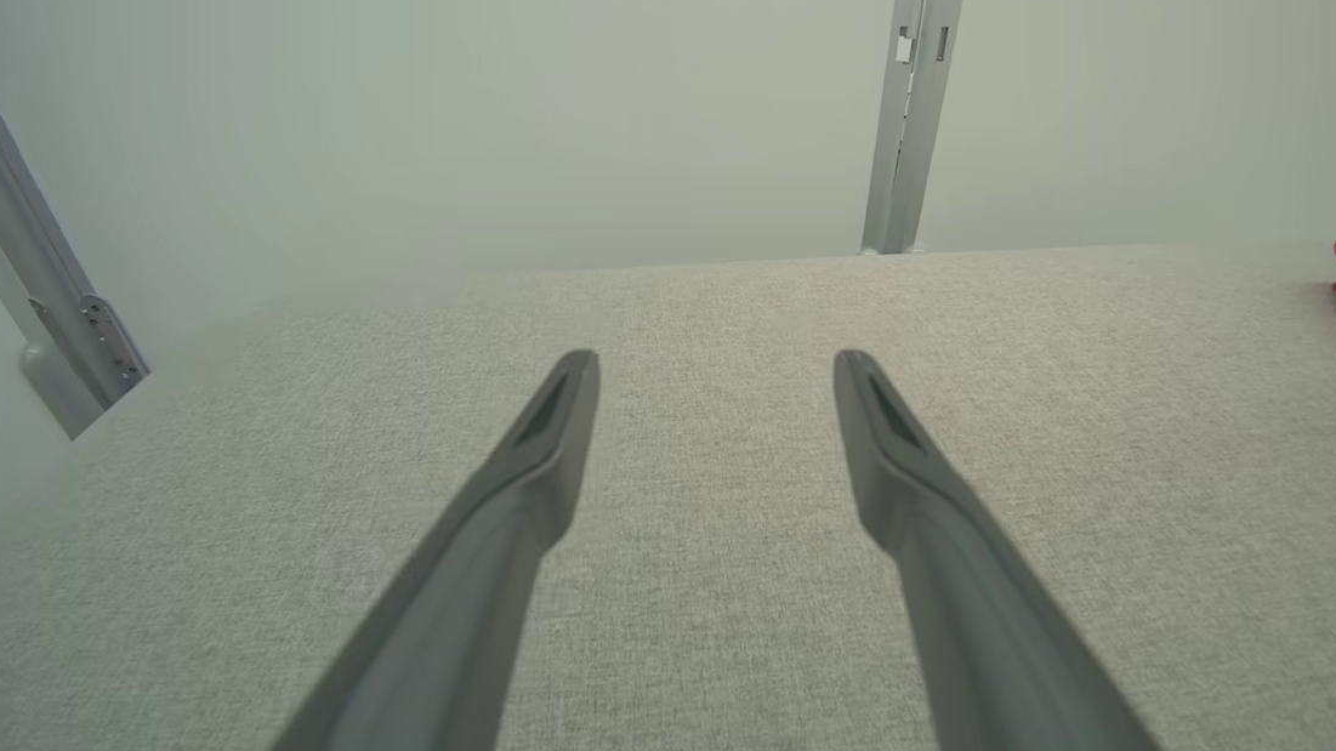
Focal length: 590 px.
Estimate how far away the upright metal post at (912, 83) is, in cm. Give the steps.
Real size: about 7.2 cm
Endpoints: (885, 80), (945, 88)
Apparent size = sqrt((945 - 885)^2 + (88 - 80)^2) = 61 px
Depth = focal length * real size / apparent size = 590 * 7.2 / 61 = 69.6 cm
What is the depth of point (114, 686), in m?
0.186
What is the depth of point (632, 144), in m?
0.681
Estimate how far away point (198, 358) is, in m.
0.375
